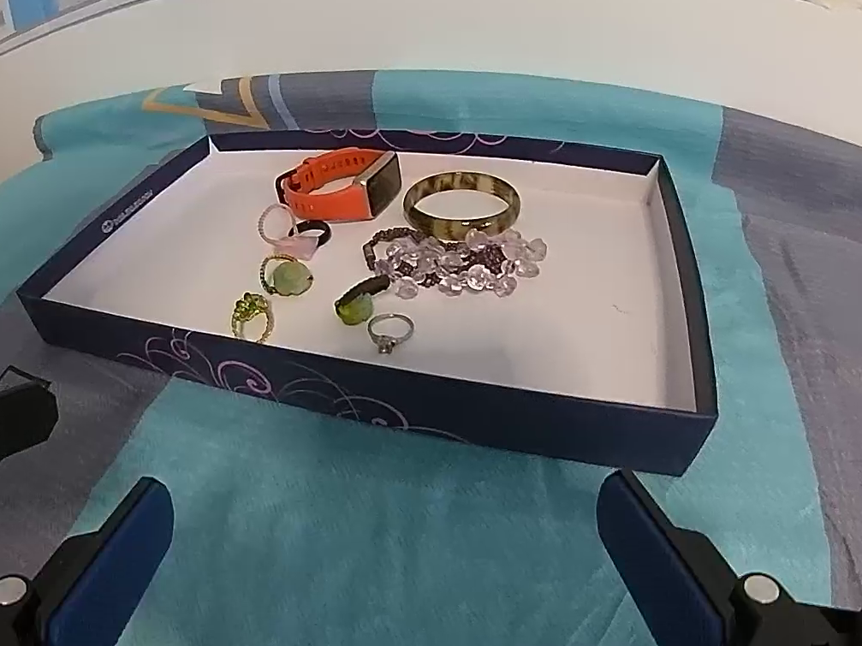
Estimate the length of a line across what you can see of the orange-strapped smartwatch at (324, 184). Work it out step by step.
True span ≈ 7.0 cm
Endpoints: (276, 184), (401, 184)
Span in pixels = 401 − 276 = 125 px
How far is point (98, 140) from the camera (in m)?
0.472
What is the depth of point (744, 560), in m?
0.120
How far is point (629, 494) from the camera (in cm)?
9.4
